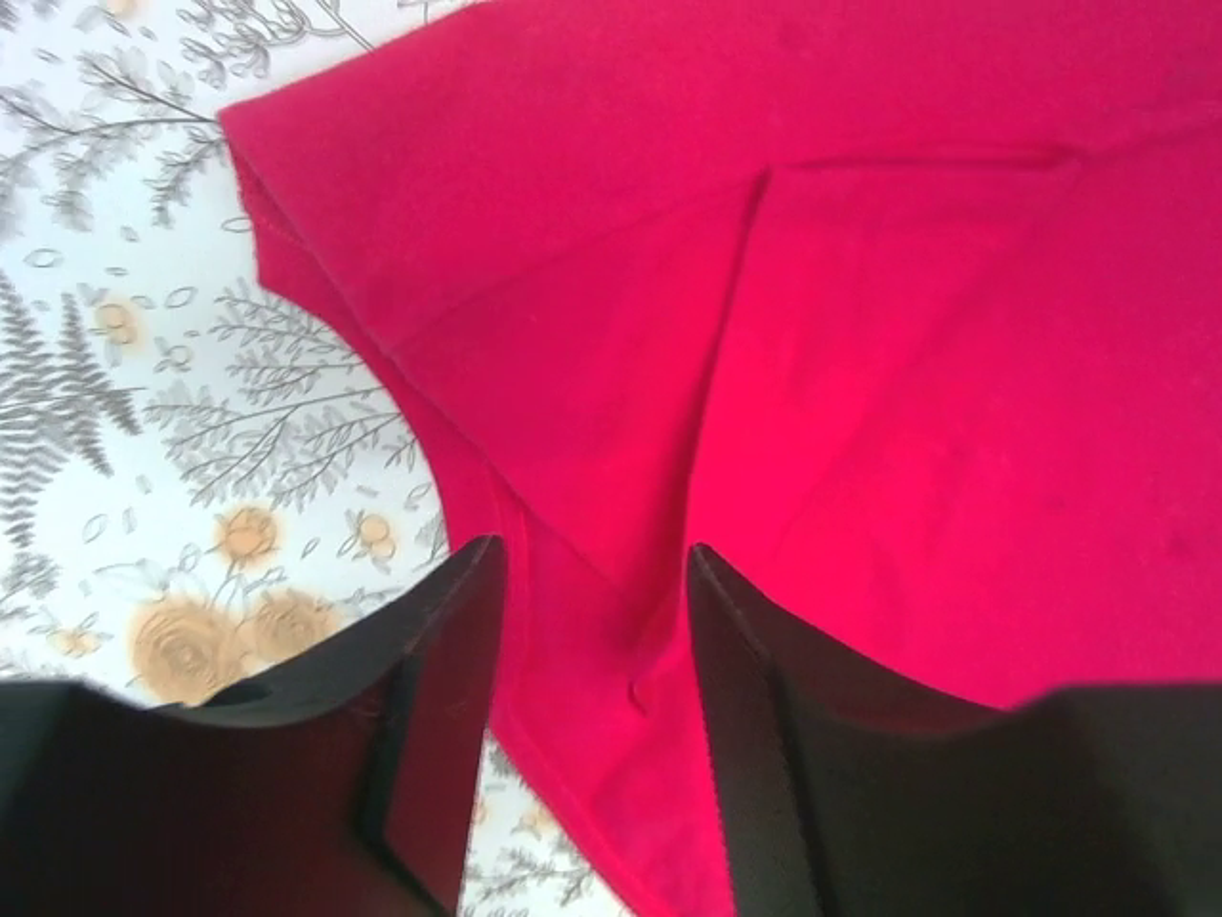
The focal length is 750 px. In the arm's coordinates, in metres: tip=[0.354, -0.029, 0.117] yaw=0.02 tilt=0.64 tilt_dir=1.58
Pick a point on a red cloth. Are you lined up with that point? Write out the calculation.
Red cloth: at (833, 291)
Going straight down, the gripper lands at: (590, 449)
Error right in the picture ≈ 0.076 m
Error up in the picture ≈ 0.050 m
Picture right, in the arm's axes = (cos(yaw), sin(yaw)) = (cos(0.02), sin(0.02)) = (1.000, 0.020)
Picture up, in the arm's axes = (-sin(yaw), cos(yaw)) = (-0.020, 1.000)
Move = error right × picture right + error up × picture up = 0.076 × (1.000, 0.020) + 0.050 × (-0.020, 1.000) = (0.075, 0.052) m
Goal = tip + move = (0.354, -0.029) + (0.075, 0.052) = (0.429, 0.023) m
Distance to move = √(0.075² + 0.052²) = 0.091 m
Lined up (within 0.02 m)? 0.091 ≥ 0.02, so no
